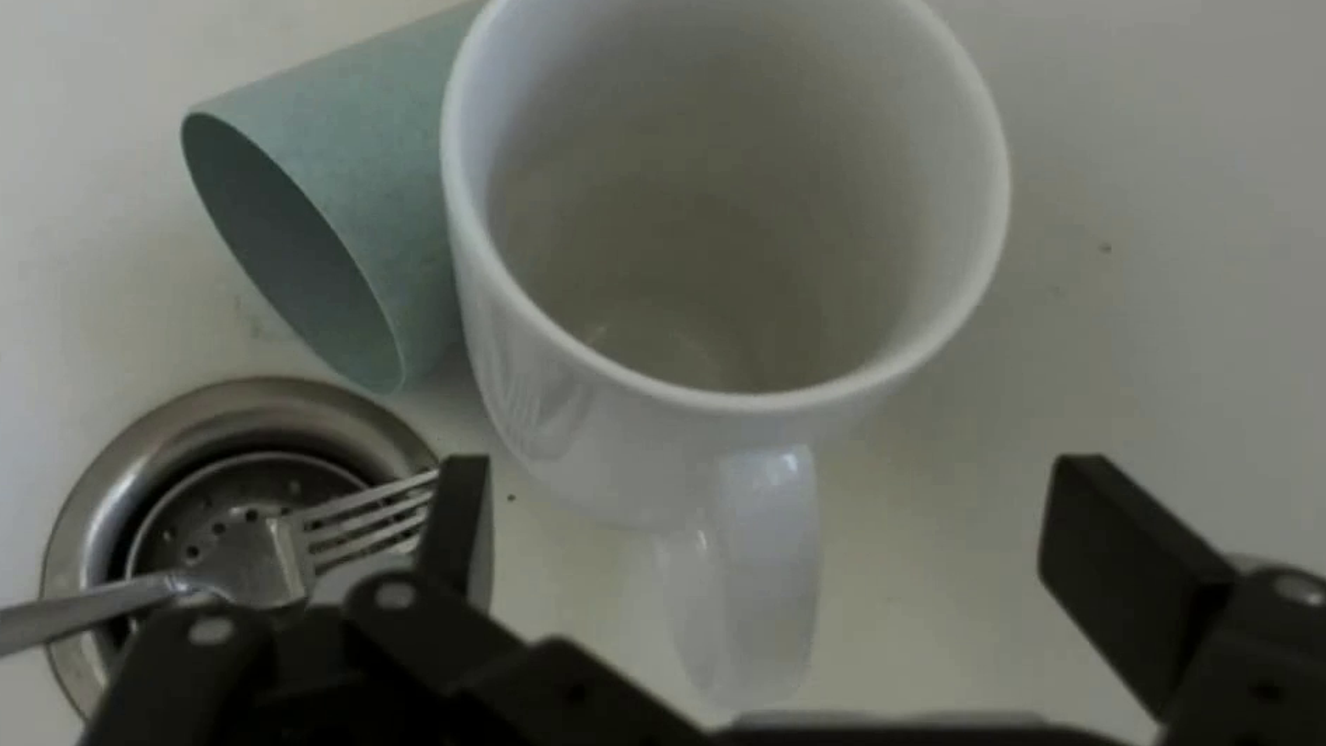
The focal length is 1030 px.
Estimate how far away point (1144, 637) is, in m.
0.133
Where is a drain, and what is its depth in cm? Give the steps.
Pixel: (253, 448)
Endpoints: (186, 394), (237, 522)
Span in the image = sqrt((237 - 186)^2 + (522 - 394)^2) = 138 px
Actual span: about 3.9 cm
Distance = focal length * actual span / span in the image = 1030 * 3.9 / 138 = 29.1 cm
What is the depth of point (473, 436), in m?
0.297
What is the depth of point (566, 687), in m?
0.092
